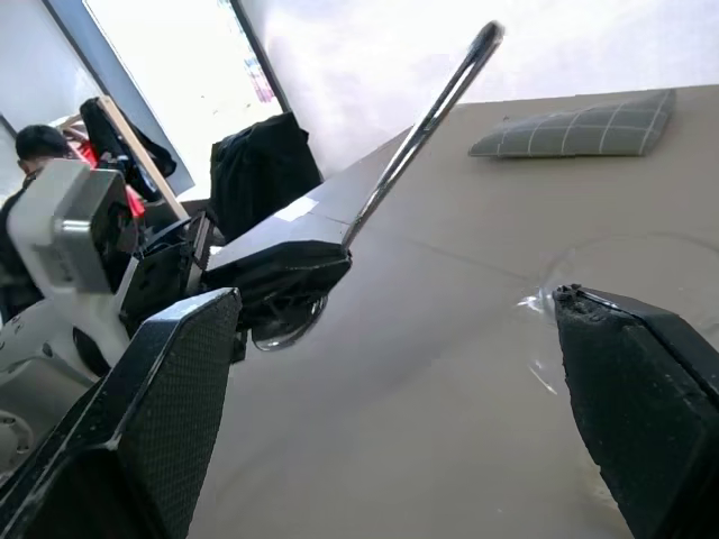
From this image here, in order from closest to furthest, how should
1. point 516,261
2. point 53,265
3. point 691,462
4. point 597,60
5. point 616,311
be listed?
1. point 691,462
2. point 616,311
3. point 53,265
4. point 516,261
5. point 597,60

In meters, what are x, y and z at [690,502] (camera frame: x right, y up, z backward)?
(0.046, -0.032, -0.059)

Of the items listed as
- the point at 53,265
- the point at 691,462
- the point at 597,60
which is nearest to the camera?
the point at 691,462

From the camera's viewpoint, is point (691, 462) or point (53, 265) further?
point (53, 265)

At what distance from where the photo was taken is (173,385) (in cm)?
6.8

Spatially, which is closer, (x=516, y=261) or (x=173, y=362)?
(x=173, y=362)

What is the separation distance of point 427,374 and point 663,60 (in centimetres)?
70.8

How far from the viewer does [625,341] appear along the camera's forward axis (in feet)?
0.235

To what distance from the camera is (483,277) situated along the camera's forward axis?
1.291 feet

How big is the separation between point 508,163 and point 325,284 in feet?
1.350

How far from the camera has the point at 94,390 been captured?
0.206ft

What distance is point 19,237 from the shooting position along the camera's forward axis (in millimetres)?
168

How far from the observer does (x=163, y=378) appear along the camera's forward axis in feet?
0.213

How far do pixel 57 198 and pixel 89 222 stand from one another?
18mm

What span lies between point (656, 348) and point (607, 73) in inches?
34.84

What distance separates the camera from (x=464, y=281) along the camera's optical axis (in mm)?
402

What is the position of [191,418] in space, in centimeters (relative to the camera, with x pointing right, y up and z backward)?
(-2.7, -2.5, -7.2)

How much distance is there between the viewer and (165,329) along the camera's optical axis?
7.3 centimetres

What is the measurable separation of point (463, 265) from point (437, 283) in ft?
0.106

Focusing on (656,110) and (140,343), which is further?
(656,110)

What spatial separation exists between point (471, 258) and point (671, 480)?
1.226 feet

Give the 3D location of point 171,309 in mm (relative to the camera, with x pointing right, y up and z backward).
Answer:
(-34, -8, -83)

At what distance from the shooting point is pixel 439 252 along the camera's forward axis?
458 millimetres
